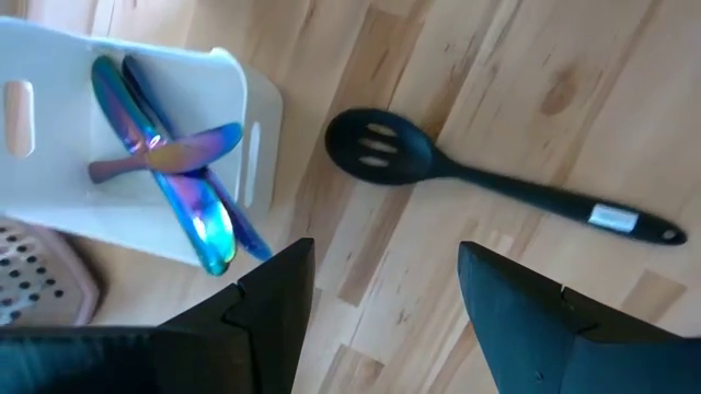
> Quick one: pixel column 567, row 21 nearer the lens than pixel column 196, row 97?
Yes
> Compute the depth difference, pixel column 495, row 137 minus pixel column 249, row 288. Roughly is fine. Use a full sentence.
The difference in camera distance, pixel column 495, row 137 minus pixel column 249, row 288, is 19 cm.
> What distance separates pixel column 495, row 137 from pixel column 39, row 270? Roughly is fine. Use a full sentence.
The direct distance between pixel column 495, row 137 and pixel column 39, row 270 works out to 40 cm.
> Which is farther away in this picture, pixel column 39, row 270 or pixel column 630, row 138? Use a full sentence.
From the camera's viewpoint, the farther of pixel column 39, row 270 and pixel column 630, row 138 is pixel column 39, row 270.
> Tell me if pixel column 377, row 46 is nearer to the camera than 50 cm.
Yes
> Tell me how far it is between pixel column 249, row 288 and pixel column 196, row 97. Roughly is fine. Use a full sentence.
A string stretched from pixel column 249, row 288 to pixel column 196, row 97 would measure 27 cm.
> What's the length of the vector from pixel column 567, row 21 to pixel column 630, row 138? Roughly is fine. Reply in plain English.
Straight-line distance, pixel column 567, row 21 to pixel column 630, row 138: 9 cm.
